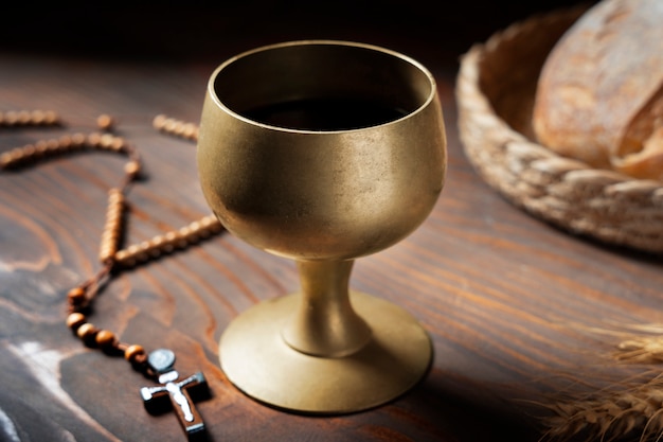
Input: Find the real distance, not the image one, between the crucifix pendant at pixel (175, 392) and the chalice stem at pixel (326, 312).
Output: Around 6.4 cm, point to point.
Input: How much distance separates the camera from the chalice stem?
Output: Close to 47.3 cm.
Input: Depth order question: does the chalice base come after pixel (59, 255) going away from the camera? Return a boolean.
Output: false
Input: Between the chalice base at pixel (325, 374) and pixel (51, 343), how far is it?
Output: 10.8 cm
